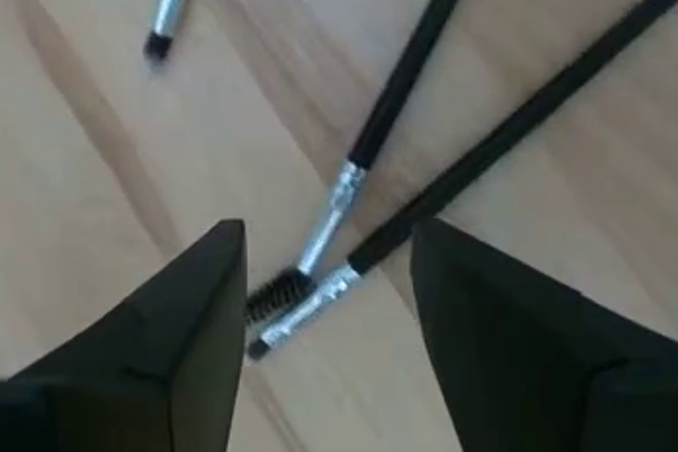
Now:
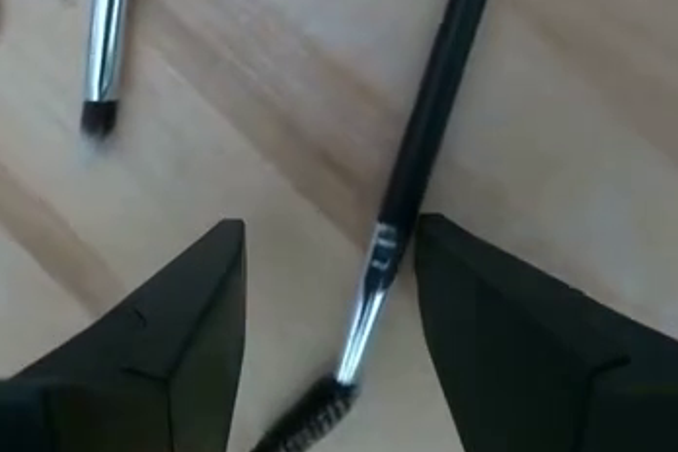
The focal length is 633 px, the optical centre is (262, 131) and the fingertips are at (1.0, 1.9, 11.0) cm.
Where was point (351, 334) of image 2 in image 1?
[311, 241]
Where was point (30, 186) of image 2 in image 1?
[100, 85]
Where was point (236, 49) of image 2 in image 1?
[263, 19]
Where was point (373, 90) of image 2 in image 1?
[355, 67]
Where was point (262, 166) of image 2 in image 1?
[263, 104]
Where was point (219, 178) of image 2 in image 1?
[232, 109]
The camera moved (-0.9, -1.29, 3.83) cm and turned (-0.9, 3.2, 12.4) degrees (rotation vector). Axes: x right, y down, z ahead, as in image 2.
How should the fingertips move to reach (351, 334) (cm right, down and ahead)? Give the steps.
In image 1: (311, 241)
Lens distortion: small
Corrected for the turn = (311, 241) rotated by (0.9, -3.2, -12.4) degrees = (297, 221)
Parallax in y = 221 - 334 = -113 px
Pixels from centre = 221 - 131 = 90 px
Depth = (focal length * move down - pixels from centre * move ahead) / parallax = (633 * (-1.29) - 90 * 3.83) / (-113) = (-816.57 - 344.7) / (-113) = -1161.27 / (-113) = 10.3 cm
Right of the camera = (x - centre x) * depth / focal length = (351 - 262) * 10.3 / 633 = 1.4 cm
Down from the camera = (y - centre y) * depth / focal length = (334 - 131) * 10.3 / 633 = 3.3 cm
Offset = (right, down, depth) - fingertips = (1.4, 3.3, 10.3) - (1.0, 1.9, 11.0) = (0.4, 1.4, -0.7) cm
Is that point where the fingertips would close? maybe
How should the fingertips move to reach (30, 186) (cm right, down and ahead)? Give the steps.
In image 1: (100, 85)
Lens distortion: small
Corrected for the turn = (100, 85) rotated by (0.9, -3.2, -12.4) degrees = (55, 115)
Parallax in y = 115 - 186 = -71 px
Pixels from centre = 115 - 131 = -16 px
Depth = (focal length * move down - pixels from centre * move ahead) / parallax = (633 * (-1.29) - (-16) * 3.83) / (-71) = (-816.57 - (-61.28)) / (-71) = -755.29 / (-71) = 10.6 cm
Right of the camera = (x - centre x) * depth / focal length = (30 - 262) * 10.6 / 633 = -3.9 cm
Down from the camera = (y - centre y) * depth / focal length = (186 - 131) * 10.6 / 633 = 0.9 cm
Offset = (right, down, depth) - fingertips = (-3.9, 0.9, 10.6) - (1.0, 1.9, 11.0) = (-4.9, -1.0, -0.4) cm
Is that point where the fingertips would close? maybe
